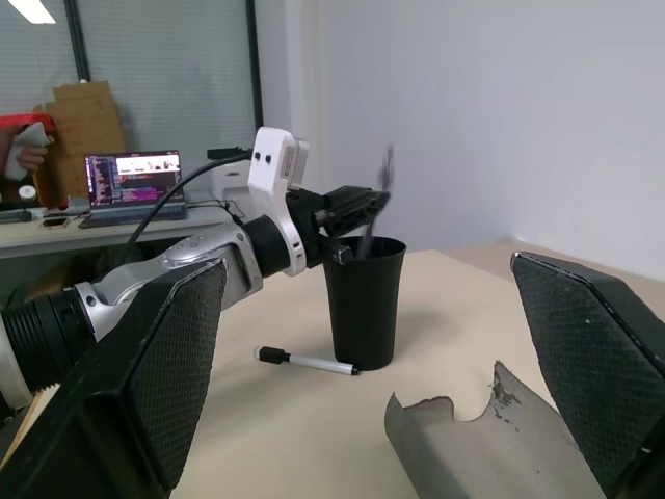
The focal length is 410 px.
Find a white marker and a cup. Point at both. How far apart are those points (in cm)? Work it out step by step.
White marker: pixel (266, 353), depth ≈ 40.3 cm
Cup: pixel (364, 327), depth ≈ 37.4 cm
Gap across the image ≈ 9.9 cm
Depth gap = 40.3 − 37.4 = 2.9 cm
Distance = √(gap across the image² + depth gap²) = √(9.9² + 2.9²) = 10.3 cm
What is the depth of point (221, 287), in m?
0.101
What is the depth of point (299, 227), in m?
0.317
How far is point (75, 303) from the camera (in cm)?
24.6
